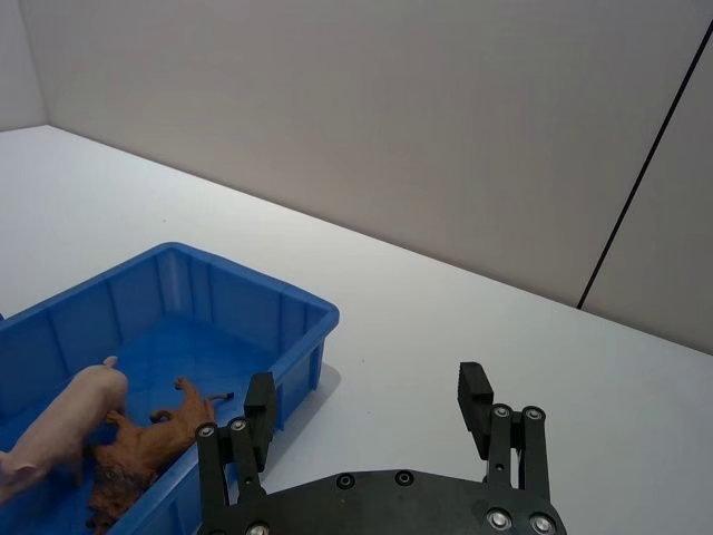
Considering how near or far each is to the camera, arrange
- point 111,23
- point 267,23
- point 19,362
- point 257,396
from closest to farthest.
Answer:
point 257,396
point 19,362
point 267,23
point 111,23

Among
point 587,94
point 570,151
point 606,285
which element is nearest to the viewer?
point 587,94

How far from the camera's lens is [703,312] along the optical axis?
440 millimetres

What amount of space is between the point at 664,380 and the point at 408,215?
0.318 metres

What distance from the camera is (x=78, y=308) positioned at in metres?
0.316

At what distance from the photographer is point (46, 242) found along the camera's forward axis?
1.628ft

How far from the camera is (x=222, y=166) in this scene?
67.4 centimetres

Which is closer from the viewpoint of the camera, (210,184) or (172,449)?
(172,449)

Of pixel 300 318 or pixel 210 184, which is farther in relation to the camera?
pixel 210 184

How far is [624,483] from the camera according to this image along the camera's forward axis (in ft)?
1.022

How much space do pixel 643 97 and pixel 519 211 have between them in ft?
0.500

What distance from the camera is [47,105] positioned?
0.820 meters

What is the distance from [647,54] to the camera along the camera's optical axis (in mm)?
369

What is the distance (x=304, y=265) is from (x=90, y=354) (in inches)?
9.39

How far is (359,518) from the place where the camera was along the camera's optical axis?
0.101 meters

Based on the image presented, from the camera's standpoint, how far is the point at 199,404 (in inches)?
11.88

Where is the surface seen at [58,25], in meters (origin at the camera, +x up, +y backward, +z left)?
(0.392, -0.701, 0.476)

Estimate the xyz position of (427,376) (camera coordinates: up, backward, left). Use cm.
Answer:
(-9.5, -38.4, -6.4)

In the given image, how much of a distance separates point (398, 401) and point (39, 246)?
430 millimetres

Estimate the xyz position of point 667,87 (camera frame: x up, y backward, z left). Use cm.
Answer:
(15.5, -37.2, -26.9)

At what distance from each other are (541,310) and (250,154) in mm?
442

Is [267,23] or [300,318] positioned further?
[267,23]

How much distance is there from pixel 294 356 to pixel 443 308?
8.79 inches
